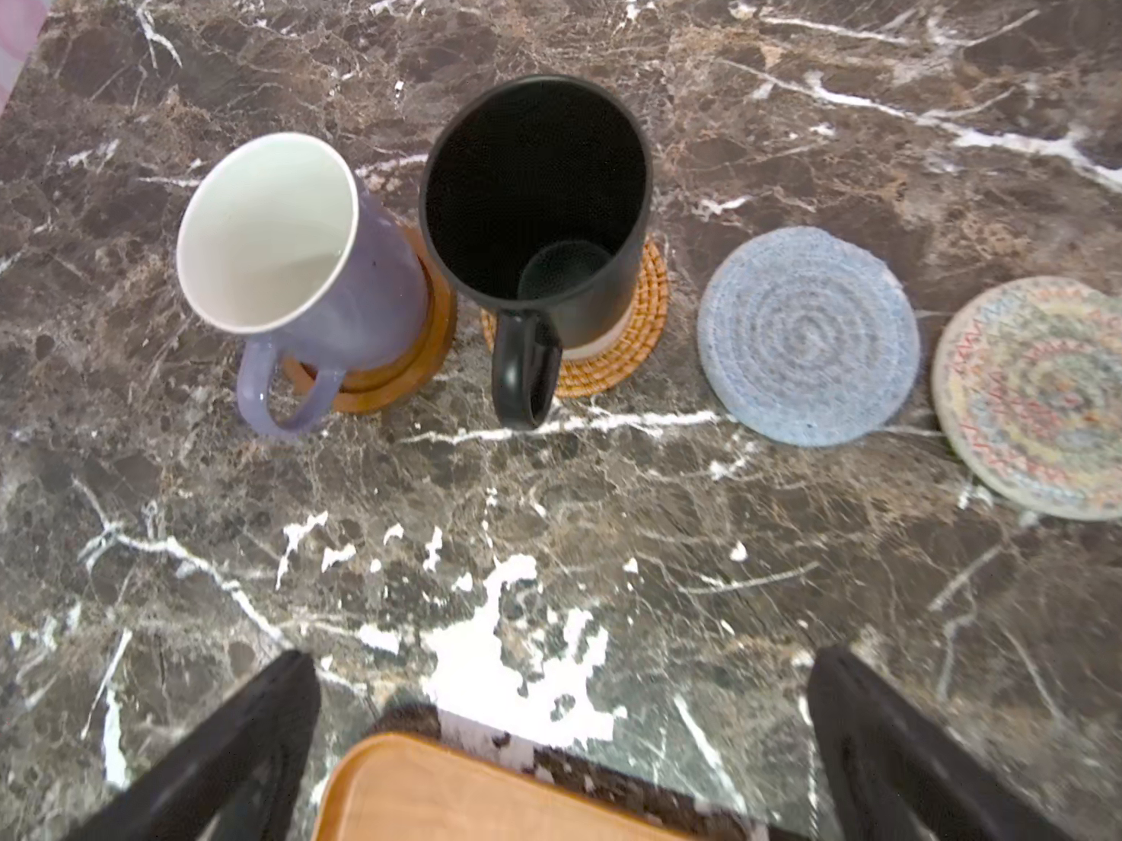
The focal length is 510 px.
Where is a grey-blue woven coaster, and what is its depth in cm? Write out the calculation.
Location: (804, 322)
Opposite edges: (761, 433), (855, 245)
Size in the image = √((855 − 761)² + (433 − 245)²) = 210 px
Physical size ≈ 10.5 cm
Depth = focal length × physical size / size in the image = 510 × 10.5 / 210 = 25.5 cm
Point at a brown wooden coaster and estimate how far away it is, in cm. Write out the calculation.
Location: (587, 376)
Opposite edges: (578, 397), (666, 272)
Size in the image = √((666 − 578)² + (397 − 272)²) = 153 px
Physical size ≈ 8.0 cm
Depth = focal length × physical size / size in the image = 510 × 8.0 / 153 = 26.7 cm
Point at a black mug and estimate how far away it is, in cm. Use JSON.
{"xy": [536, 179], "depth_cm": 24.0}
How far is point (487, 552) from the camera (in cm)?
27.0
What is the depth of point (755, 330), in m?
0.265
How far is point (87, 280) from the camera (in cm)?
35.4
